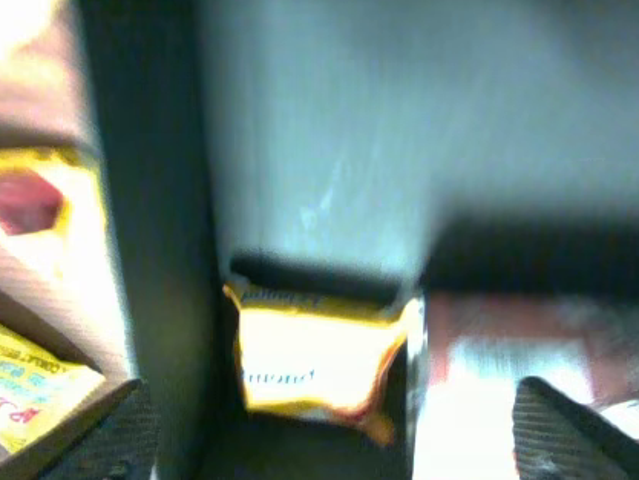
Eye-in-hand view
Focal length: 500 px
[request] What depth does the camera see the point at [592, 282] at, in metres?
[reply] 0.195m
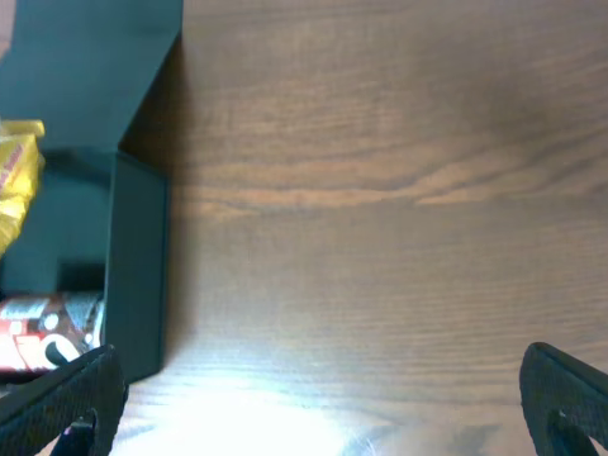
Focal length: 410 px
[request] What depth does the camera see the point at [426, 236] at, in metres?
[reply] 0.345m
